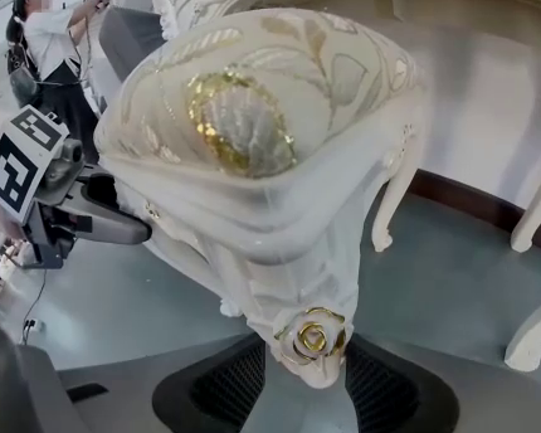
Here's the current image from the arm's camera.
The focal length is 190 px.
Question: Pixel (457, 169): less than 10 inches from camera?
Answer: no

Question: If I'm looking through this camera, how far away is pixel (462, 199)? Tell me briefly.
Answer: Close to 16.9 inches.

Question: camera to pixel (373, 298) distance pls
Tell me briefly.
Answer: Close to 14.2 inches.

Question: I need the actual distance from pixel (425, 81) to pixel (369, 283), not the on-screen one. Tell me briefly.
Answer: Around 23.2 inches, point to point.

Question: Say the depth of pixel (312, 409). Tell me briefly.
Answer: Maybe 9.3 inches.

Question: what depth is pixel (369, 283) at
Tell me briefly.
Answer: 15.4 inches.

Question: Taking 6 inches as the threshold, is pixel (425, 81) beyond it from the camera?
Answer: yes

Question: How far from pixel (462, 199) is pixel (473, 281)? Tell me briefly.
Answer: Around 11.4 inches.

